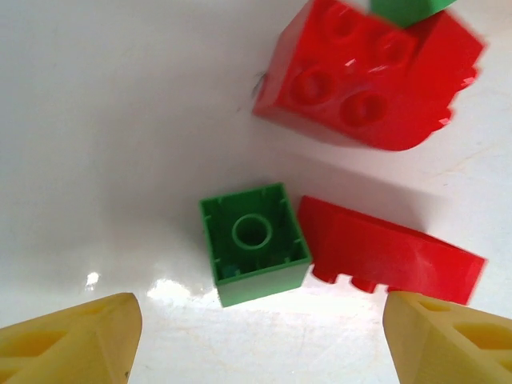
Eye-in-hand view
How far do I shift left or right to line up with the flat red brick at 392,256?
4.5 cm right or so.
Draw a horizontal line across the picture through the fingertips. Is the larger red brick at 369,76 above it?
Yes.
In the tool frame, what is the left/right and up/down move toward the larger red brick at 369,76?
It's 3.0 cm right and 6.3 cm up in the gripper's frame.
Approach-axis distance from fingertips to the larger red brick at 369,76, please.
2.5 cm along the approach axis.
